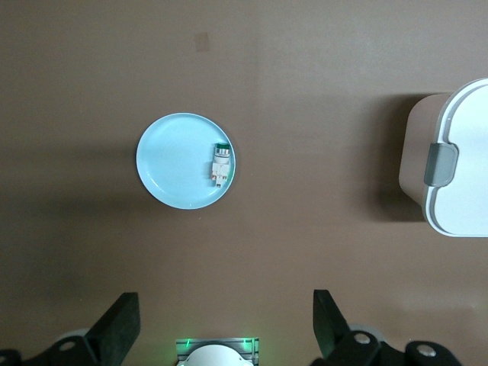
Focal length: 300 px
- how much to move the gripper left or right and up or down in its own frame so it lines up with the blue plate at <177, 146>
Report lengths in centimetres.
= left by 12.1, up by 10.1
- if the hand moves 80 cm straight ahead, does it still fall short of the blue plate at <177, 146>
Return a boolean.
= False
